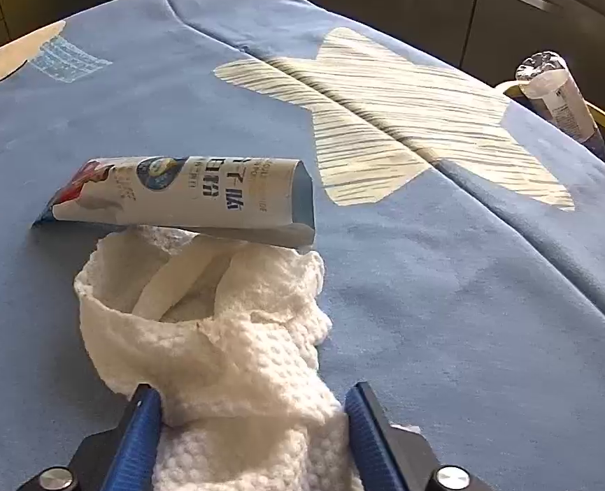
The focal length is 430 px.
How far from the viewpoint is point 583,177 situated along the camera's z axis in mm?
227

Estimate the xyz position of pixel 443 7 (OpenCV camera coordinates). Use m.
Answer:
(0.287, -0.468, 0.721)

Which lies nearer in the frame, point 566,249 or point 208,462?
point 208,462

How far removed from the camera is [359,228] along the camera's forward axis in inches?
6.97

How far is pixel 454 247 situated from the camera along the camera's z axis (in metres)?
0.174

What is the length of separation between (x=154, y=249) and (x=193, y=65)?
0.174m

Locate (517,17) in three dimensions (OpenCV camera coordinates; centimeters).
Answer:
(40.2, -42.3, 63.8)

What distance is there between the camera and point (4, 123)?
0.733 ft

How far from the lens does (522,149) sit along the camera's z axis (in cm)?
23.7

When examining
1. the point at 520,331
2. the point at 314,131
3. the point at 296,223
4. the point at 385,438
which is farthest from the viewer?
the point at 314,131

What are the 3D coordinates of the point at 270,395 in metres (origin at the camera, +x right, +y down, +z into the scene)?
(-0.008, 0.038, 0.104)

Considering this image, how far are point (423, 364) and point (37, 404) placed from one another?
13.1 centimetres

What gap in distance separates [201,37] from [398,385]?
0.961 ft

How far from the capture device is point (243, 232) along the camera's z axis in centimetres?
13.8

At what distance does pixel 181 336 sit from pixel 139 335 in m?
0.013

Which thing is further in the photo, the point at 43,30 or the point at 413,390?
the point at 43,30

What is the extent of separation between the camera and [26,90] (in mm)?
249

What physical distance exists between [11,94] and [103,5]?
0.134m

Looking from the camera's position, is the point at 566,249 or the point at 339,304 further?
the point at 566,249

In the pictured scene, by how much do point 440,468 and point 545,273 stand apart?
0.419 ft

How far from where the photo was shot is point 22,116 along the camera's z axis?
228 mm

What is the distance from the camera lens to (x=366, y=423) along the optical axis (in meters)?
0.096

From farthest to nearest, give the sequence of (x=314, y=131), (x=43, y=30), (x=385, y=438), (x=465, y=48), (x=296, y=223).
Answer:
(x=465, y=48), (x=43, y=30), (x=314, y=131), (x=296, y=223), (x=385, y=438)
